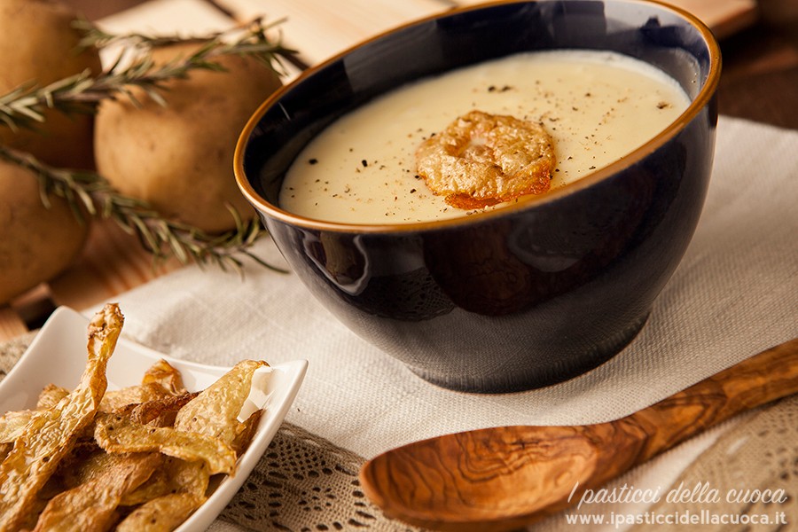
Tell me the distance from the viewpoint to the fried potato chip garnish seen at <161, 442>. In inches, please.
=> 14.1 inches.
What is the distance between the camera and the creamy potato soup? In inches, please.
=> 16.8 inches.
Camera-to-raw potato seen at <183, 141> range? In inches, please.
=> 19.0 inches.
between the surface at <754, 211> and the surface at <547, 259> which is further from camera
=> The surface at <754, 211>.
